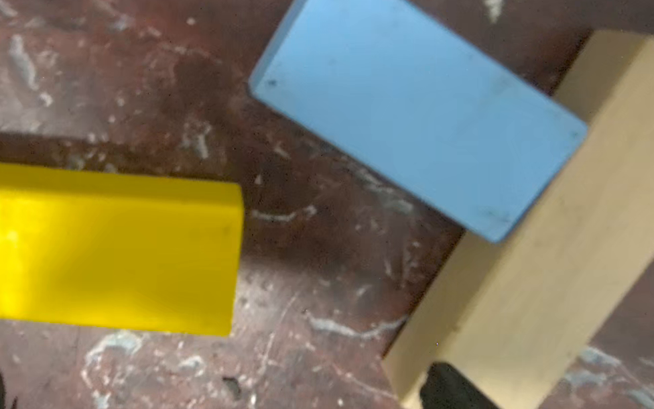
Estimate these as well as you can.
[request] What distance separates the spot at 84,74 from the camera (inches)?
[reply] 3.5 inches.
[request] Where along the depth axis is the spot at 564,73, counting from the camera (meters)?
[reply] 0.114 meters.
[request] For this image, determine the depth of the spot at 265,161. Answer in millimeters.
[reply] 106 millimeters.
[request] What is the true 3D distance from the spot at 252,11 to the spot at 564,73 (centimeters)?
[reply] 7.1 centimeters.
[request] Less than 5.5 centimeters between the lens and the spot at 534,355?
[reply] No.
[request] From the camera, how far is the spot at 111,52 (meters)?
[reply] 0.088 meters.
